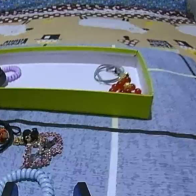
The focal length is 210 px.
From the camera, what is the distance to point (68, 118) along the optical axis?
9.30 inches

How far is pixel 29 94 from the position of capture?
0.769 feet

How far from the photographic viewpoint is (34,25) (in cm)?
96.9

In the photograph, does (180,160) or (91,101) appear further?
(91,101)

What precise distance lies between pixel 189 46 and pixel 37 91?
730 mm

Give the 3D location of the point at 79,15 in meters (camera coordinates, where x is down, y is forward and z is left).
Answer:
(-0.494, 1.158, 0.086)

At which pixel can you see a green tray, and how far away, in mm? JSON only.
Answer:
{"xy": [46, 105], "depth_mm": 242}

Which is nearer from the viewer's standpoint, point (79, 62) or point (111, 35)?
point (79, 62)

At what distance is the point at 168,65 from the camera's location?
38.4 centimetres

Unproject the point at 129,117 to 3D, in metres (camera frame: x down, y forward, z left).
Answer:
(0.023, 0.244, -0.038)

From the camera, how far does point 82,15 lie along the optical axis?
1.156 metres

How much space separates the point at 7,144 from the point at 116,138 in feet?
0.370

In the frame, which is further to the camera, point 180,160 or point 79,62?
point 79,62

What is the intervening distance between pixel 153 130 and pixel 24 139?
0.461 feet

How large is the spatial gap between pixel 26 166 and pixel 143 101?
5.60 inches

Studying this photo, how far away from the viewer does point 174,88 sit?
0.312 m

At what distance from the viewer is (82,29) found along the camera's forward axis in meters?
0.876

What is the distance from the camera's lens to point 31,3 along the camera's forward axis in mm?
1303
